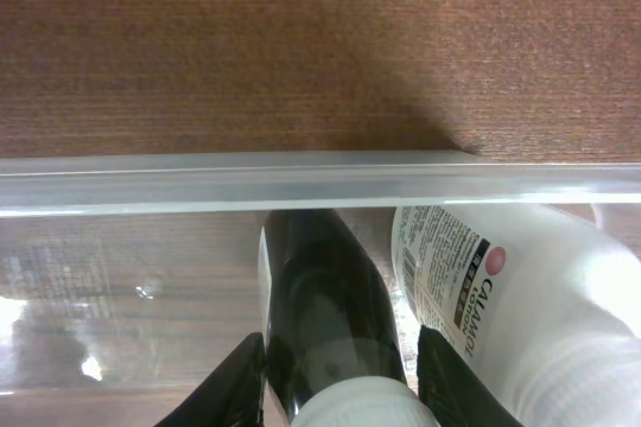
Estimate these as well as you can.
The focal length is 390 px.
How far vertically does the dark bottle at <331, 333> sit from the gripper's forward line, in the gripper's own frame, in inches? 0.5 inches up
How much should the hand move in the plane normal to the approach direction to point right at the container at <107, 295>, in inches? 4.0 inches left, 1.4 inches down
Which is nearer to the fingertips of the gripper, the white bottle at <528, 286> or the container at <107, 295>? the white bottle
